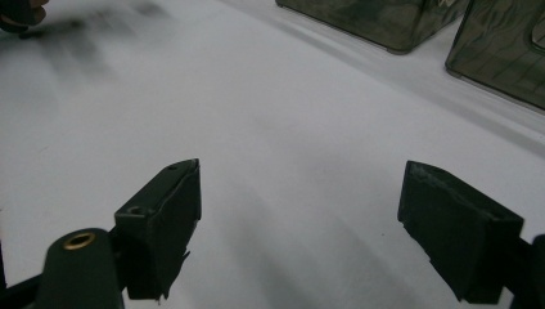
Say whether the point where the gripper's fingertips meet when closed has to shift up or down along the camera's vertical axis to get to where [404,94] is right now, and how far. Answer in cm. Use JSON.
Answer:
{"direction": "up", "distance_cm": 4.4}

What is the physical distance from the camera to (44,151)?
0.19 meters

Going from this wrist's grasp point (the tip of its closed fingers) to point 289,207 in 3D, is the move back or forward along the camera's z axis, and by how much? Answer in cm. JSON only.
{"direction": "forward", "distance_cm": 2.3}

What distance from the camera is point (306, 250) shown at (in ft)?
0.40

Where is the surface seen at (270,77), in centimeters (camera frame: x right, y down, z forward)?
(-0.1, -5.6, 20.3)

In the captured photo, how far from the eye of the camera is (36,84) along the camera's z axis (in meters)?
0.24

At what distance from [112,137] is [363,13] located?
7.73 inches

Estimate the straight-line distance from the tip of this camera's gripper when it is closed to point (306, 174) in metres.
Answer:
0.04

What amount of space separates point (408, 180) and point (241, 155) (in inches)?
3.70

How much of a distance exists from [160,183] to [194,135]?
10.4 centimetres

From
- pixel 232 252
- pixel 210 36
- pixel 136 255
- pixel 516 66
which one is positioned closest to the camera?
pixel 136 255

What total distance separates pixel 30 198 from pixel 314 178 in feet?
0.54

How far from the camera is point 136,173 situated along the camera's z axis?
0.16 metres

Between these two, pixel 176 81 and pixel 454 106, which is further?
pixel 176 81

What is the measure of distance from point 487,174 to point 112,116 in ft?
0.76

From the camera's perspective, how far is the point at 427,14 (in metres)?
0.19

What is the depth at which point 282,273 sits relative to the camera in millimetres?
116

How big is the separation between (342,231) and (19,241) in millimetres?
163

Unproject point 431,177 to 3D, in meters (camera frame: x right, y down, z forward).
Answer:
(0.045, 0.006, 0.080)

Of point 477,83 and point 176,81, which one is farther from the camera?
point 176,81

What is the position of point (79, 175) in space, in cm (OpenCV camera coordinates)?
(-11.7, 1.3, 16.8)

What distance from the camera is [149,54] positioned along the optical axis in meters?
0.25

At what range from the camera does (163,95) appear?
8.15 inches

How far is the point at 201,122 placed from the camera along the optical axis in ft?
0.60

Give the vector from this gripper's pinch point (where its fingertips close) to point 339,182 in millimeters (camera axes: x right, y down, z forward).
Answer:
(25, 7, 28)

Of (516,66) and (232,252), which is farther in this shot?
(516,66)

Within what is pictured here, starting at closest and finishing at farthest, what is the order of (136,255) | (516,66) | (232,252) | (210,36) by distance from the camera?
(136,255), (232,252), (516,66), (210,36)
